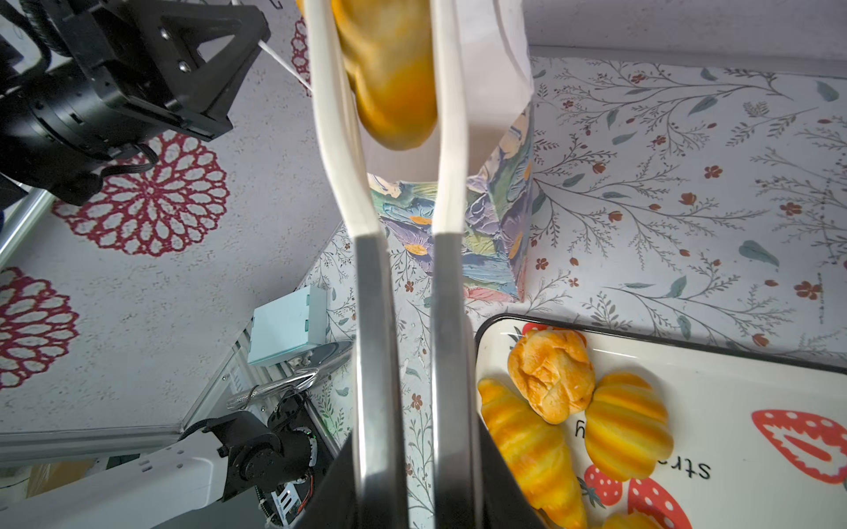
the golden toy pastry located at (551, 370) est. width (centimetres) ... 8
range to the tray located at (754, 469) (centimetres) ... 25
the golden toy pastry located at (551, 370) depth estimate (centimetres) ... 31
